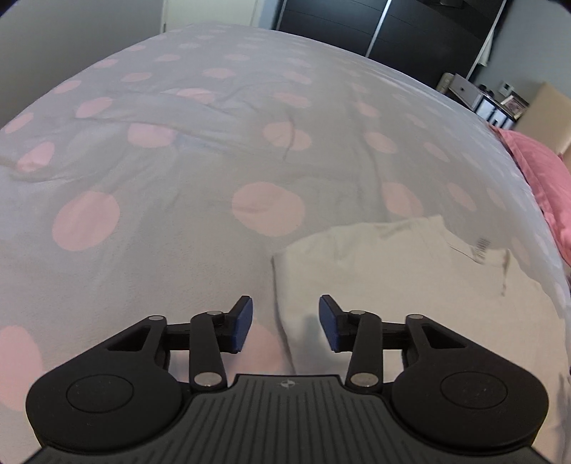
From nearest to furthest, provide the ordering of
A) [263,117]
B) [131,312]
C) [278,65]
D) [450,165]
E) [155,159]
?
[131,312]
[155,159]
[263,117]
[450,165]
[278,65]

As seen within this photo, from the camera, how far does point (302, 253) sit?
0.225 metres

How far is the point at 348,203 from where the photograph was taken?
29.4 centimetres

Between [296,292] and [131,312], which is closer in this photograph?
[131,312]

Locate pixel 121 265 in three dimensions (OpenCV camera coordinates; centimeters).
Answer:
(-13.4, 2.1, 18.5)

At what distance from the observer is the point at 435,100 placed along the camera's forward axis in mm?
863

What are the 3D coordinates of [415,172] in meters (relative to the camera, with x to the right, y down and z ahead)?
(0.212, -0.110, 0.394)

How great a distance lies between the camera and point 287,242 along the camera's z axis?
0.785ft

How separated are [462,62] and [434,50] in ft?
0.953

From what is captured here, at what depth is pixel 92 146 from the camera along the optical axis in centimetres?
25.5

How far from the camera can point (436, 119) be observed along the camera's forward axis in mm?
679

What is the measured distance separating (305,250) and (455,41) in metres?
2.454

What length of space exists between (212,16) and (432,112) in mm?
1930

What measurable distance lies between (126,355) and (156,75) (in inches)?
21.90

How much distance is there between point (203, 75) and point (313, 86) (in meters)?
0.238

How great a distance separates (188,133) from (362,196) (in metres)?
0.233

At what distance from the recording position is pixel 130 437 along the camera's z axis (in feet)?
0.118

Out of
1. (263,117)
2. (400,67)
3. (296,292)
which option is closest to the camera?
(296,292)

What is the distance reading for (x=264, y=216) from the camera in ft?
0.827

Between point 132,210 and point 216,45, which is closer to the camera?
point 132,210

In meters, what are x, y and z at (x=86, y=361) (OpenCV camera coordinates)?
(-0.059, 0.036, 0.056)

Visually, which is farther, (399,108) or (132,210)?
(399,108)

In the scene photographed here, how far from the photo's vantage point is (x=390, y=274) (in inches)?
9.62
